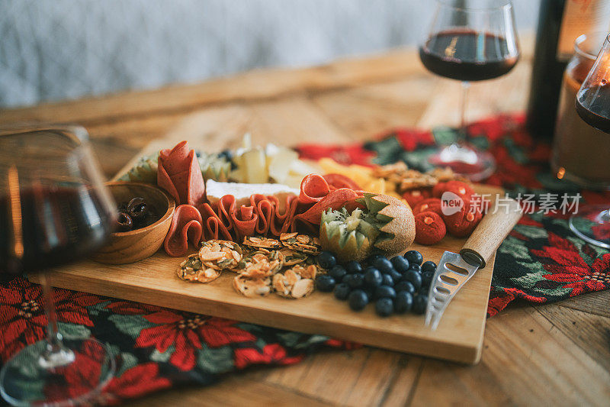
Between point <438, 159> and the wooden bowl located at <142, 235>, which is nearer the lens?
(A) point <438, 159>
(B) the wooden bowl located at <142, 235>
(B) the wooden bowl located at <142, 235>
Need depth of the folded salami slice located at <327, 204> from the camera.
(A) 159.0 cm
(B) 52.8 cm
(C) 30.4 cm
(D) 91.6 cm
(D) 91.6 cm
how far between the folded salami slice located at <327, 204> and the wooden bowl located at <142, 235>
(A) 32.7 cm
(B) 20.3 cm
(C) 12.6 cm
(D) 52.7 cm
(B) 20.3 cm
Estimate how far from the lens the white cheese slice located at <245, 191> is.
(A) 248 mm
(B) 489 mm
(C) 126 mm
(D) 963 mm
(D) 963 mm
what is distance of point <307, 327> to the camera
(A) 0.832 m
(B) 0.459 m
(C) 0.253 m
(A) 0.832 m
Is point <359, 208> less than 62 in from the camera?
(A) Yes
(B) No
(A) Yes
